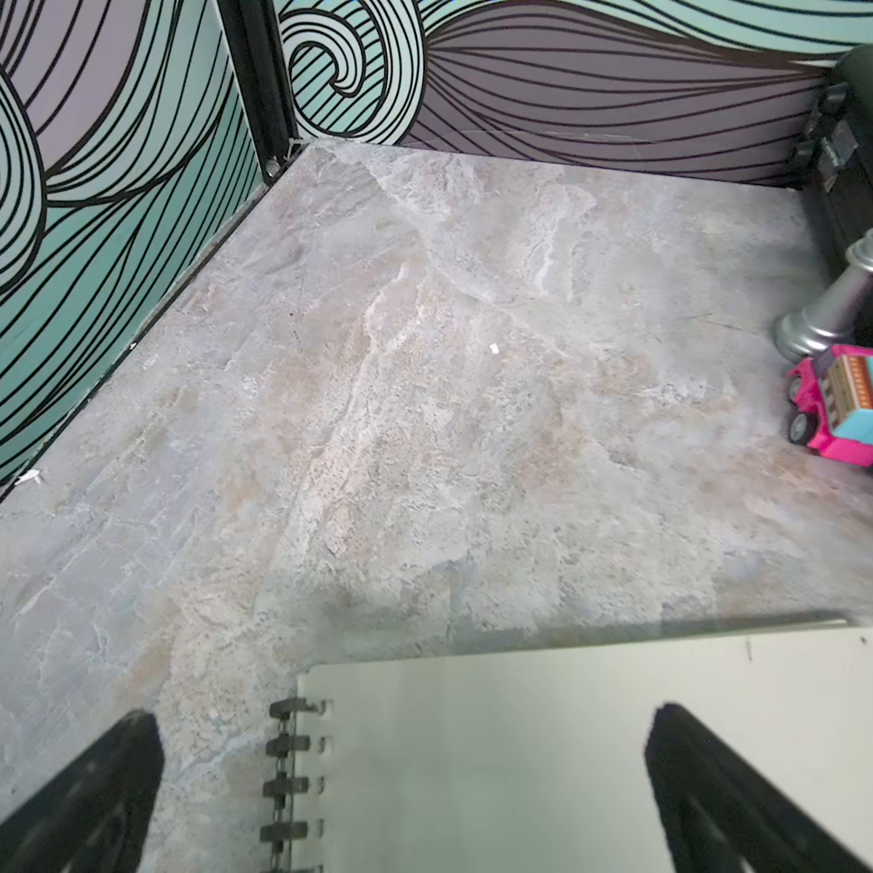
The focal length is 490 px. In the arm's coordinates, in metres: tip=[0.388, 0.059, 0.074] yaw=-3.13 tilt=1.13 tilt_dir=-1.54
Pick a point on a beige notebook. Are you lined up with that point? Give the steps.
Beige notebook: at (471, 762)
Where the gripper would land, going straight down: (417, 765)
Gap right in the picture ≈ 0.017 m
Gap up in the picture ≈ 0.001 m
Picture right, in the arm's axes = (cos(yaw), sin(yaw)) = (cos(-3.13), sin(-3.13)) = (-1.000, -0.012)
Picture up, in the arm's axes = (-sin(yaw), cos(yaw)) = (0.012, -1.000)
Move = gap right × picture right + gap up × picture up = 0.017 × (-1.000, -0.012) + 0.001 × (0.012, -1.000) = (-0.017, -0.001) m
New position = tip + move = (0.388, 0.059) + (-0.017, -0.001) = (0.371, 0.058) m
Length of the move = √((-0.017)² + (-0.001)²) = 0.017 m
Lined up (within 0.02 m)? 0.017 < 0.02, so yes
